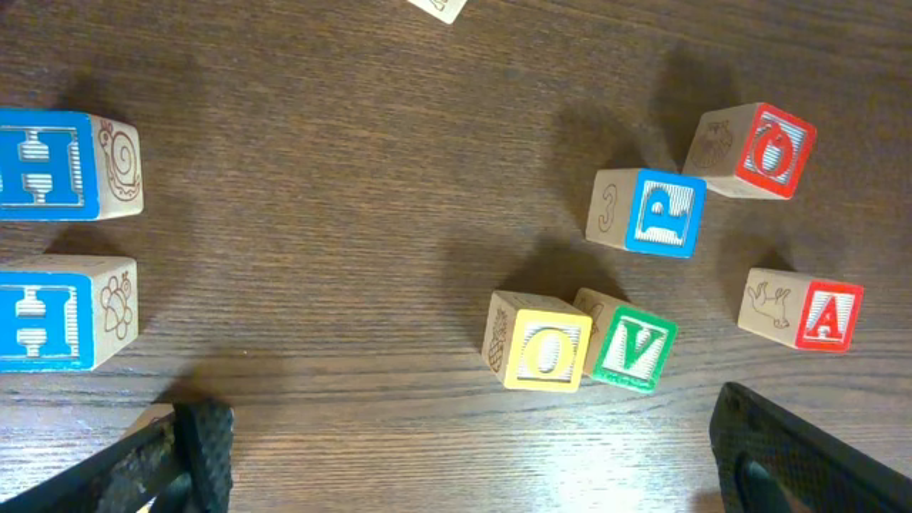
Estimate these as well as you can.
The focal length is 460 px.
fingertips to the small cube at (800, 308): 176mm
sideways and up-down TCP shift to the block at (71, 168): 107mm to the left and 38mm up
the block at (71, 168) distance along gripper axis: 55mm
